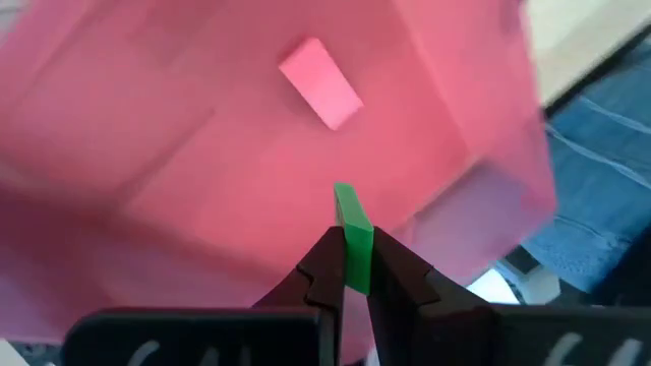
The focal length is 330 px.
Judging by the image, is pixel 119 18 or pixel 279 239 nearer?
pixel 119 18

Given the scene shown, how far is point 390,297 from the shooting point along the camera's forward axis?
74 mm

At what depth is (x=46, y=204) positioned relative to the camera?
0.460 feet

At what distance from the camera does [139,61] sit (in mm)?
127

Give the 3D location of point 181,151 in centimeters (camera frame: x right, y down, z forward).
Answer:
(-7.0, -1.6, 15.8)

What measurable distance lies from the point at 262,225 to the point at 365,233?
0.433ft

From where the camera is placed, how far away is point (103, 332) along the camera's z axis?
0.113 ft

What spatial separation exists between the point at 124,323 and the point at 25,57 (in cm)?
12.9

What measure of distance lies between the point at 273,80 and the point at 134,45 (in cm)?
5.6

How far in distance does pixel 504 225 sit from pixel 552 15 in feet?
0.436

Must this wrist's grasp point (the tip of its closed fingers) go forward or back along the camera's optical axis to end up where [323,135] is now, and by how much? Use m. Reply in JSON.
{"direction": "forward", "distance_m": 0.076}

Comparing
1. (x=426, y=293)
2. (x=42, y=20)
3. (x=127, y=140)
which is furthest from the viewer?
(x=127, y=140)

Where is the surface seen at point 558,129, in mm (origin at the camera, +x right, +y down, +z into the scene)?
(198, -48, 279)

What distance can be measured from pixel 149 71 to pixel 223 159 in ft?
0.175

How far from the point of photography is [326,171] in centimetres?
20.4

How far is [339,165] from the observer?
205mm

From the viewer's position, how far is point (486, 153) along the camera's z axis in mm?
251

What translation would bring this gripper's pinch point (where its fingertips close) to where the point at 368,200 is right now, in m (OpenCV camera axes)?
(0.020, -0.008, 0.130)

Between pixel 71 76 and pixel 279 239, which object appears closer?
pixel 71 76

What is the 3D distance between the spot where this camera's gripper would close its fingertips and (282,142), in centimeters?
8.7

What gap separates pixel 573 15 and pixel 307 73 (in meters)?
0.178

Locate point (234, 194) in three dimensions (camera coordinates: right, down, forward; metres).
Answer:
(-0.053, 0.005, 0.187)

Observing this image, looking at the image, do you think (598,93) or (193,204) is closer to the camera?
(193,204)

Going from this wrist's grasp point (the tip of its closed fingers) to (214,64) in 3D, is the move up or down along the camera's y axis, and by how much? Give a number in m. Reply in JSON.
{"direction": "up", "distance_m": 0.070}

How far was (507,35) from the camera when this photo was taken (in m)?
0.191

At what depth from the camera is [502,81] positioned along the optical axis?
0.705 ft

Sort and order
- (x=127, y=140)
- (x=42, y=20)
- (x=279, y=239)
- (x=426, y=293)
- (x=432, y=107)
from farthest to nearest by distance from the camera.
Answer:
(x=279, y=239)
(x=432, y=107)
(x=127, y=140)
(x=42, y=20)
(x=426, y=293)
